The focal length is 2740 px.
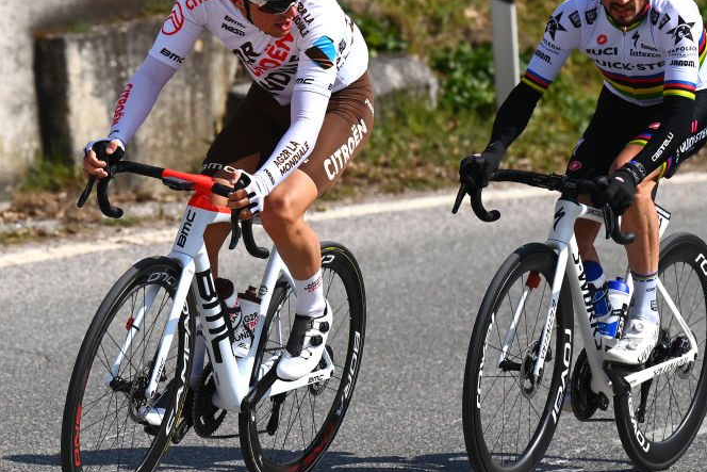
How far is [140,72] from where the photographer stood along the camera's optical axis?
10127mm

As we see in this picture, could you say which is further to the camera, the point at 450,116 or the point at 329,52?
the point at 450,116

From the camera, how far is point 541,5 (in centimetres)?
2720

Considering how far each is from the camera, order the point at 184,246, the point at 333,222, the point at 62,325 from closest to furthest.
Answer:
the point at 184,246 < the point at 62,325 < the point at 333,222

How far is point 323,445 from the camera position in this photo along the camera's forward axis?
10.7m

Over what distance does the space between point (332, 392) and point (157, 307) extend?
1728mm

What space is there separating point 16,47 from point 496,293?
10.8 meters

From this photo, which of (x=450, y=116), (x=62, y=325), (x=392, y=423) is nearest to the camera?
(x=392, y=423)

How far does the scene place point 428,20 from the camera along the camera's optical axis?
25.6m

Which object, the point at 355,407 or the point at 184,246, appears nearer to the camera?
the point at 184,246

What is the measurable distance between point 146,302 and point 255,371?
2.85 ft

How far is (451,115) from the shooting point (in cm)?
2319

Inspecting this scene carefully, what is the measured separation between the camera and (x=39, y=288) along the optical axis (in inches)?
601

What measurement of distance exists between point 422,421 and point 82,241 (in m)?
5.83

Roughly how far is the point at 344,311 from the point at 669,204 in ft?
29.4

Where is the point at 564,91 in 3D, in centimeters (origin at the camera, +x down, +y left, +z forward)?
(-130, -190, 2465)

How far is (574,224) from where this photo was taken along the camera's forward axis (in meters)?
10.3

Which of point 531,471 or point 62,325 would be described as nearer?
point 531,471

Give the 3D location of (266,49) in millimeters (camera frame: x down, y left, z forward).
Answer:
(-691, 322, 10161)

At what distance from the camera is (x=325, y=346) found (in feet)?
34.5

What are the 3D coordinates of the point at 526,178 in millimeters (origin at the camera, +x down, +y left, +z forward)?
(-203, -610, 9680)

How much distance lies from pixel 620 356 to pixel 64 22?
10553mm

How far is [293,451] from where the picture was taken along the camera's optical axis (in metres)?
10.6
